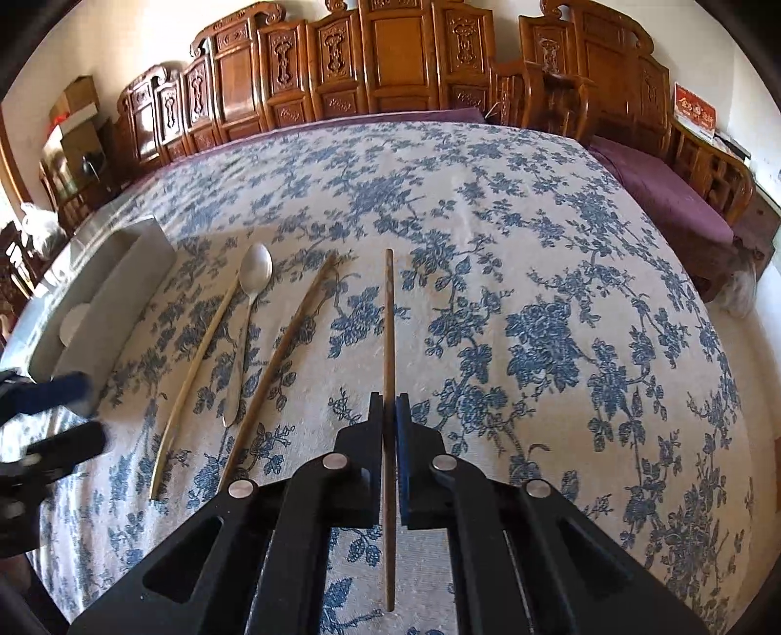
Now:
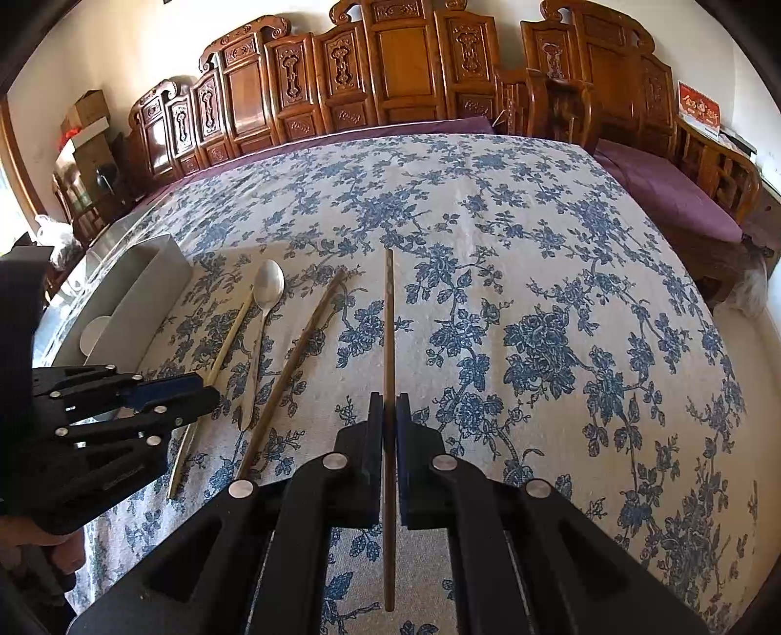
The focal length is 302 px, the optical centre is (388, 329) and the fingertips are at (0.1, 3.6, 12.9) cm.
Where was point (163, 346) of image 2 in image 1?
[144, 335]
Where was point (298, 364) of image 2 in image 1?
[287, 353]
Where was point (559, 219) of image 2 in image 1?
[557, 210]
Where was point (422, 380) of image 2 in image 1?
[422, 371]
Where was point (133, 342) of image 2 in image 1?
[114, 331]
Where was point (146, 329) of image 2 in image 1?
[127, 317]
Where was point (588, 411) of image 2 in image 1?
[592, 405]
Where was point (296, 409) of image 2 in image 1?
[285, 402]
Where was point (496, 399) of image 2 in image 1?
[499, 392]
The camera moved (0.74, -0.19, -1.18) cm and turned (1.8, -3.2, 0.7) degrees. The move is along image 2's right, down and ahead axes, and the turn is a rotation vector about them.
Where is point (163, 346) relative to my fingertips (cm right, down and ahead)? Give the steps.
Match in image 1: (144, 335)
Lens distortion: too large to triangulate
Depth ≈ 22.3 cm
Right of the camera ≈ -21.0 cm
Down from the camera ≈ 1.6 cm
Offset = (right, down, depth) − fingertips = (-21.0, 1.6, 22.3) − (0.1, 3.6, 12.9) = (-21.1, -2.0, 9.4) cm
If I closed now, would that point be between the fingertips? no
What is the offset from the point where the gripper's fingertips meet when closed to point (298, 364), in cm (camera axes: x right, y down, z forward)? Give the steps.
Match in image 1: (287, 353)
Lens distortion: small
Without the rotation = (287, 353) rotated by (-1.8, 3.2, -0.7) degrees = (306, 363)
Parallax in x = 306 − 298 = 8 px, too small to triangulate
Depth ≈ 19.0 cm
Right of the camera ≈ -5.9 cm
Down from the camera ≈ 2.2 cm
Offset = (right, down, depth) − fingertips = (-5.9, 2.2, 19.0) − (0.1, 3.6, 12.9) = (-6.0, -1.4, 6.1) cm
If I closed now, would that point be between the fingertips? no
